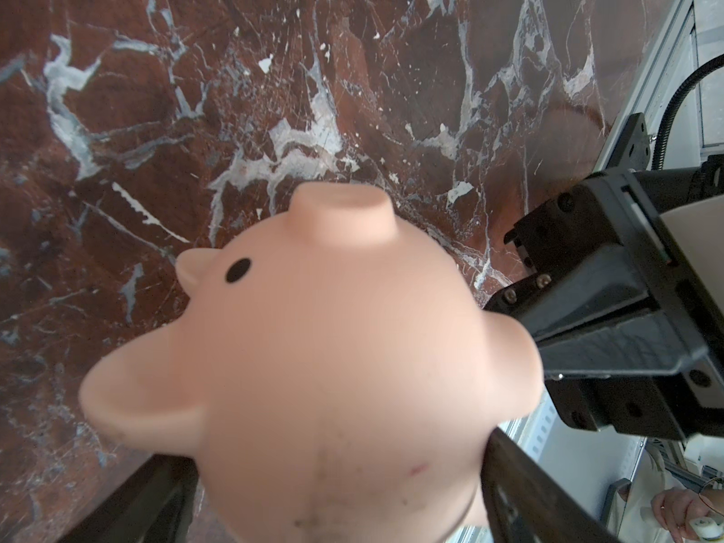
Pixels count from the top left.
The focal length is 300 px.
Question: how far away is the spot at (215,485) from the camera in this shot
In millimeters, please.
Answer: It's about 68 millimeters away.

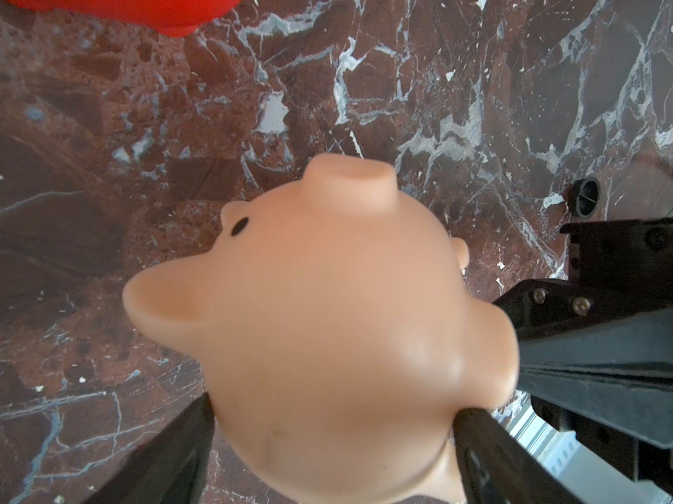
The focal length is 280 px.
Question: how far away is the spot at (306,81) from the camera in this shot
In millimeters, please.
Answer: It's about 149 millimeters away.

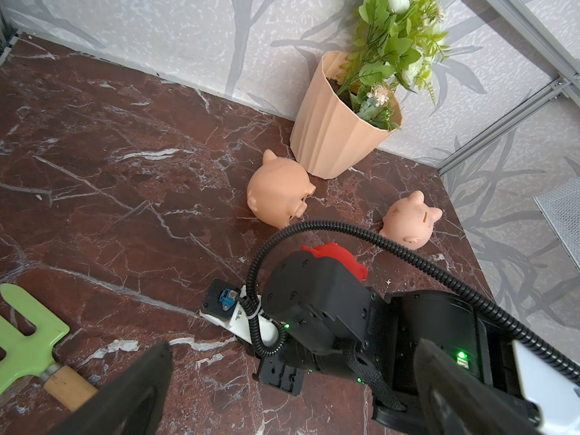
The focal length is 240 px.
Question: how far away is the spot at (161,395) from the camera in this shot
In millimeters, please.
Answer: It's about 89 millimeters away.

